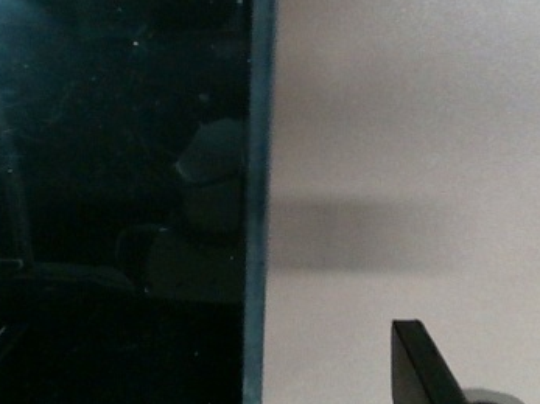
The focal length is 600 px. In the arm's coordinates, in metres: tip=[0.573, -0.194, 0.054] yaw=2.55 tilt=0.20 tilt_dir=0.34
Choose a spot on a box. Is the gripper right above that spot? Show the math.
Box: pixel (257, 50)
Spot straight below the gripper: (245, 221)
Gap right in the picture ~ 0.016 m
Gap up in the picture ~ 0.084 m
Picture right, in the arm's axes = (cos(yaw), sin(yaw)) = (cos(2.55), sin(2.55)) = (-0.830, 0.558)
Picture up, in the arm's axes = (-sin(yaw), cos(yaw)) = (-0.558, -0.830)
Move = gap right * picture right + gap up * picture up = 0.016 * (-0.830, 0.558) + 0.084 * (-0.558, -0.830) = (-0.060, -0.061) m
New position = tip + move = (0.573, -0.194) + (-0.060, -0.061) = (0.513, -0.255) m
Length of the move = sqrt((-0.060)**2 + (-0.061)**2) = 0.086 m
Lined up (within 0.02 m)? 0.086 >= 0.02, so no
